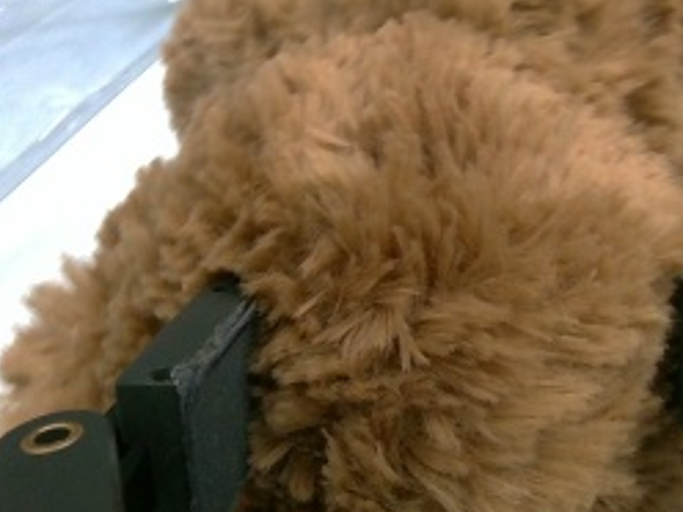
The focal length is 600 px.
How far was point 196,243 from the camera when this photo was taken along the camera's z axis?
3.59 inches

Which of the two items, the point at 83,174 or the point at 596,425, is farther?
the point at 83,174

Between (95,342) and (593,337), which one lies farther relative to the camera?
(95,342)

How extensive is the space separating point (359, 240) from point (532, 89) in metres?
0.036

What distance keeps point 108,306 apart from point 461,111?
0.063 m

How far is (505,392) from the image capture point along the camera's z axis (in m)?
0.078

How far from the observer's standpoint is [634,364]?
0.276 feet

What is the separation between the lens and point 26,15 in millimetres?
332

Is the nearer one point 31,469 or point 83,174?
point 31,469

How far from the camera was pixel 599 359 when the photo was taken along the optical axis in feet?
0.260

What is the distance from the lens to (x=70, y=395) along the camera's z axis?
0.098 metres

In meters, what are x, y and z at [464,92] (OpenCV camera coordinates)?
(0.018, -0.024, 0.086)

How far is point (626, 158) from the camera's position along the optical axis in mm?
88

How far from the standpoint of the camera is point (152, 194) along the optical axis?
0.103 metres

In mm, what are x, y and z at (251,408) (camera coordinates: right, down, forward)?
(-12, 22, 88)

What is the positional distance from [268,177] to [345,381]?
3.0 cm

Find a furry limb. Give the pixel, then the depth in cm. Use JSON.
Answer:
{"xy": [455, 213], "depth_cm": 8.0}
